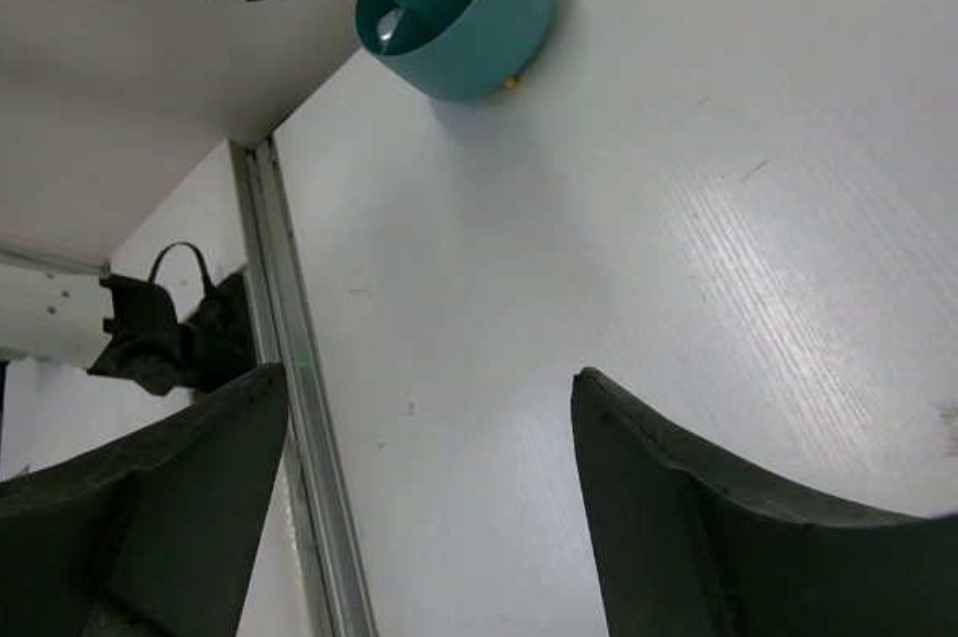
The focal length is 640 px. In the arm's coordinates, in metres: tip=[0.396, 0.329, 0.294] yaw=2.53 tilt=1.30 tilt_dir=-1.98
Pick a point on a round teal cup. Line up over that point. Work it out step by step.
Round teal cup: at (472, 26)
Going straight down, the gripper lands at: (721, 473)
Error right in the image ≈ -0.104 m
Error up in the image ≈ 0.305 m
Image right, in the arm's axes = (cos(yaw), sin(yaw)) = (cos(2.53), sin(2.53)) = (-0.819, 0.574)
Image up, in the arm's axes = (-sin(yaw), cos(yaw)) = (-0.574, -0.819)
Move = error right * image right + error up * image up = -0.104 * (-0.819, 0.574) + 0.305 * (-0.574, -0.819) = (-0.090, -0.309) m
New position = tip + move = (0.396, 0.329) + (-0.090, -0.309) = (0.306, 0.020) m
Length of the move = sqrt((-0.090)^2 + (-0.309)^2) = 0.322 m
Already lined up (within 0.02 m)? 0.322 >= 0.02, so no
